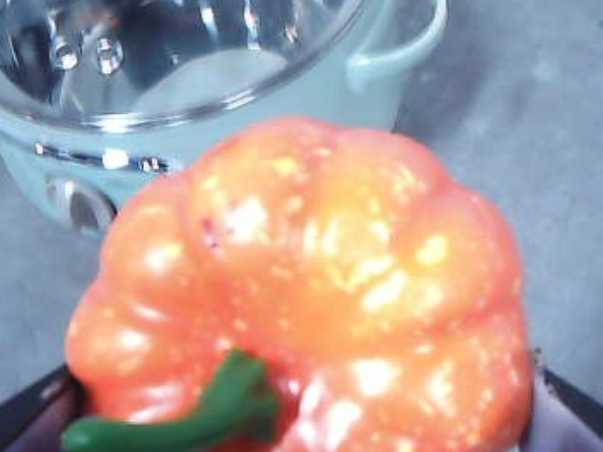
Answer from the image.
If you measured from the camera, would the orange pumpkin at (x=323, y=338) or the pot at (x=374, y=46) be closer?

the orange pumpkin

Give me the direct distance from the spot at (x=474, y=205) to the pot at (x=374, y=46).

roughly 29.4 cm

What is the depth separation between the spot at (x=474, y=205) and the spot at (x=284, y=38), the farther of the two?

roughly 42.1 cm

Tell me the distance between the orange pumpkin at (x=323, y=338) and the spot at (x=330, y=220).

roughly 1.6 cm

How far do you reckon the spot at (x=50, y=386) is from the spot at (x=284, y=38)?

roughly 45.4 cm

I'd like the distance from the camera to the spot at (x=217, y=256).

roughly 10.7 cm

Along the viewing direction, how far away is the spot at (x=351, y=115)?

roughly 41.0 cm

